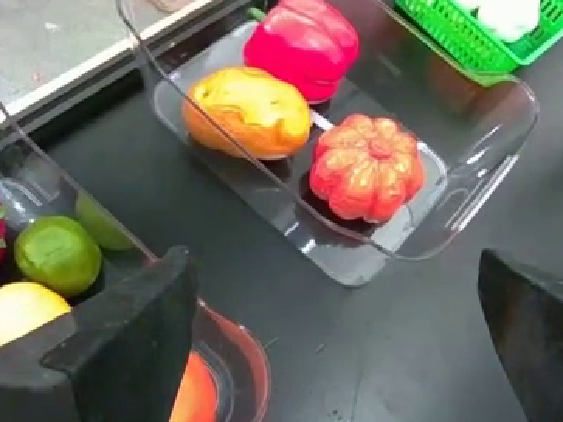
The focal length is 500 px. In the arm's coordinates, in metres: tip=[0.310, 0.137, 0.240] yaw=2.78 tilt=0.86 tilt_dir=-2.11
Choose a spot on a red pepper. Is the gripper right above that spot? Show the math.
Red pepper: pixel (303, 44)
Going straight down, the gripper lands at: (239, 391)
Offset right in the picture ≈ 0.028 m
Offset up in the picture ≈ 0.228 m
Picture right, in the arm's axes = (cos(yaw), sin(yaw)) = (cos(2.78), sin(2.78)) = (-0.935, 0.354)
Picture up, in the arm's axes = (-sin(yaw), cos(yaw)) = (-0.354, -0.935)
Move = offset right × picture right + offset up × picture up = 0.028 × (-0.935, 0.354) + 0.228 × (-0.354, -0.935) = (-0.107, -0.203) m
New position = tip + move = (0.310, 0.137) + (-0.107, -0.203) = (0.203, -0.066) m
Length of the move = √((-0.107)² + (-0.203)²) = 0.229 m
Lined up (within 0.02 m)? 0.229 ≥ 0.02, so no
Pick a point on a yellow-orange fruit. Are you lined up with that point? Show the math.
Yellow-orange fruit: pixel (247, 114)
Going straight down, the gripper lands at: (239, 391)
Offset right in the picture ≈ -0.009 m
Offset up in the picture ≈ 0.170 m
Picture right, in the arm's axes = (cos(yaw), sin(yaw)) = (cos(2.78), sin(2.78)) = (-0.935, 0.354)
Picture up, in the arm's axes = (-sin(yaw), cos(yaw)) = (-0.354, -0.935)
Move = offset right × picture right + offset up × picture up = -0.009 × (-0.935, 0.354) + 0.170 × (-0.354, -0.935) = (-0.052, -0.162) m
New position = tip + move = (0.310, 0.137) + (-0.052, -0.162) = (0.258, -0.025) m
Length of the move = √((-0.052)² + (-0.162)²) = 0.170 m
Lined up (within 0.02 m)? 0.170 ≥ 0.02, so no
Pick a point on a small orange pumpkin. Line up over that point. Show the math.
Small orange pumpkin: pixel (368, 168)
Going straight down, the gripper lands at: (239, 391)
Offset right in the picture ≈ 0.074 m
Offset up in the picture ≈ 0.134 m
Picture right, in the arm's axes = (cos(yaw), sin(yaw)) = (cos(2.78), sin(2.78)) = (-0.935, 0.354)
Picture up, in the arm's axes = (-sin(yaw), cos(yaw)) = (-0.354, -0.935)
Move = offset right × picture right + offset up × picture up = 0.074 × (-0.935, 0.354) + 0.134 × (-0.354, -0.935) = (-0.117, -0.099) m
New position = tip + move = (0.310, 0.137) + (-0.117, -0.099) = (0.193, 0.038) m
Length of the move = √((-0.117)² + (-0.099)²) = 0.153 m
Already lined up (within 0.02 m)? 0.153 ≥ 0.02, so no
